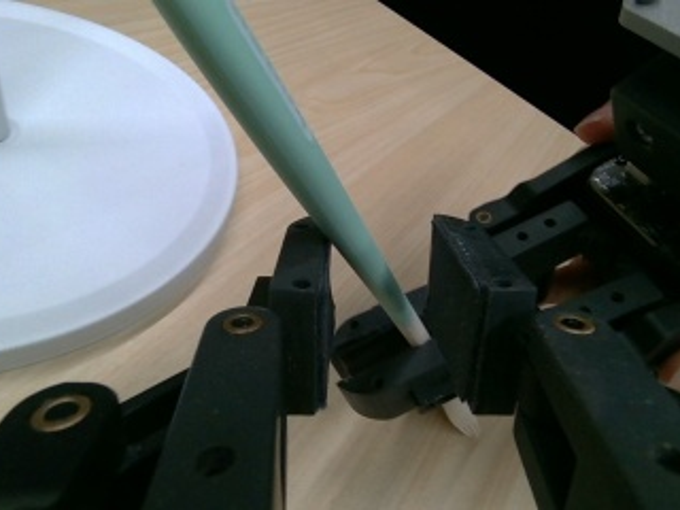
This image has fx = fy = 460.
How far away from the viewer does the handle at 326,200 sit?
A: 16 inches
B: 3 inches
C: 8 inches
B
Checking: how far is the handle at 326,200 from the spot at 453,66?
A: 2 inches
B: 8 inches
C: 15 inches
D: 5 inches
C
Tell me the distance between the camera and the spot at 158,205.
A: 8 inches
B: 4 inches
A
